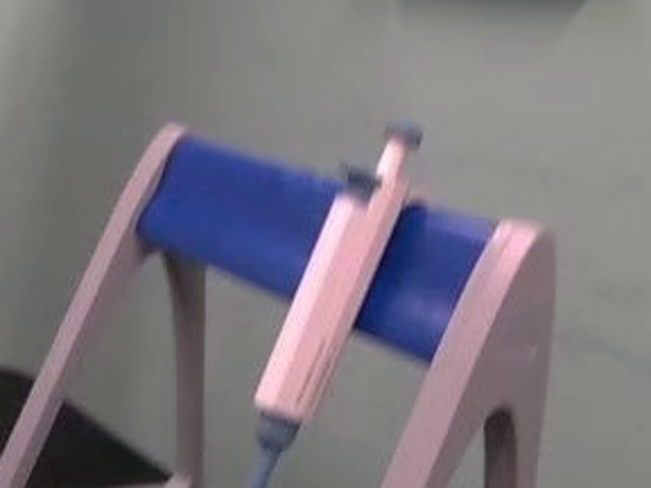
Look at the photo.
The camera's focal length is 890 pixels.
What is the distance between the camera and the surface at (50,376)?
The depth is 22.3 inches.

Compared with the surface at (12,330), is the surface at (444,414) closer to the camera? Yes or no?
Yes

From the camera, how far is the surface at (209,227)?
20.7 inches.

